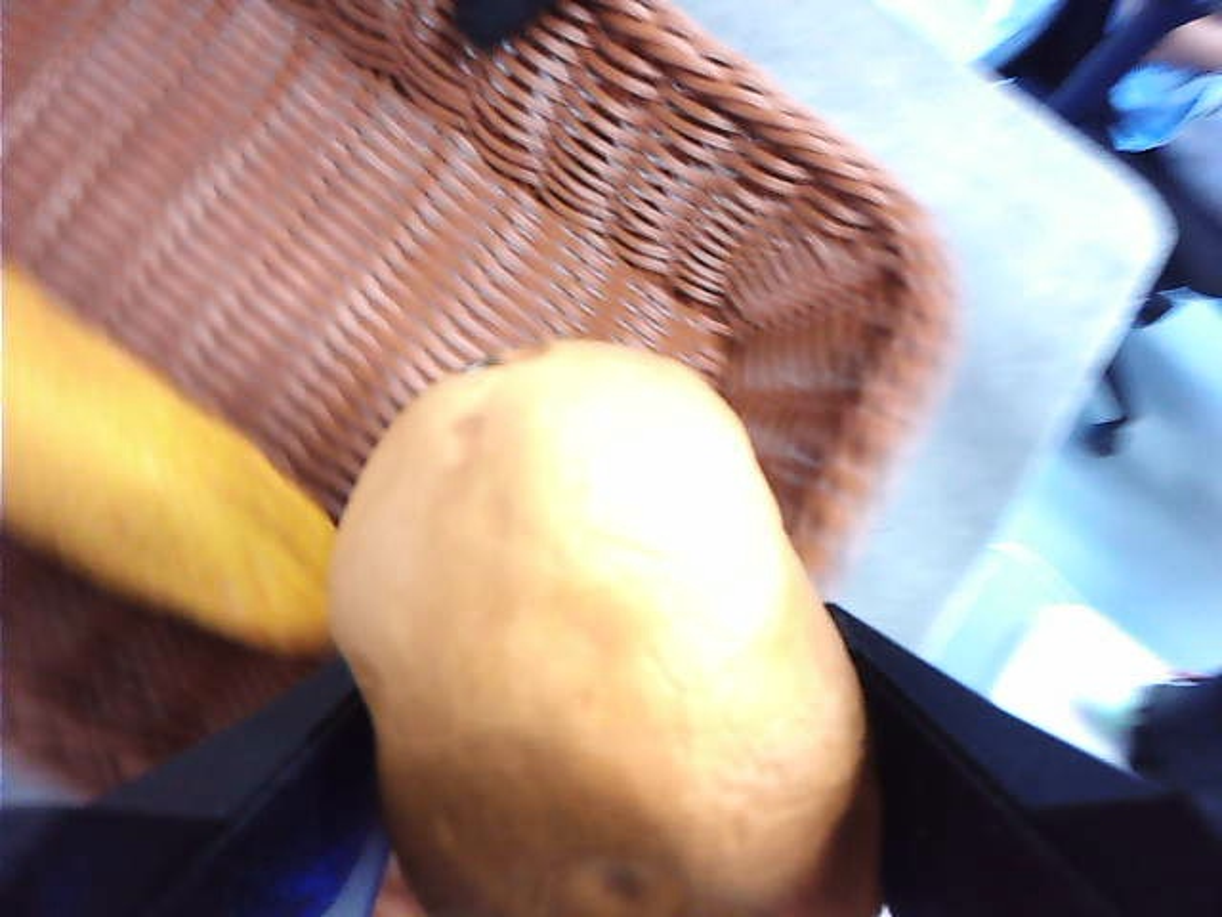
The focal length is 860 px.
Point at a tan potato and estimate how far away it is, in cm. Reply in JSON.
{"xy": [602, 652], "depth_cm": 8.4}
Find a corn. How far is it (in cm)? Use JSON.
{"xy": [134, 490], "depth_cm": 22.9}
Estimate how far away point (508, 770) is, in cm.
8.6
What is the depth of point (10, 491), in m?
0.224
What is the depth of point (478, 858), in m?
0.090
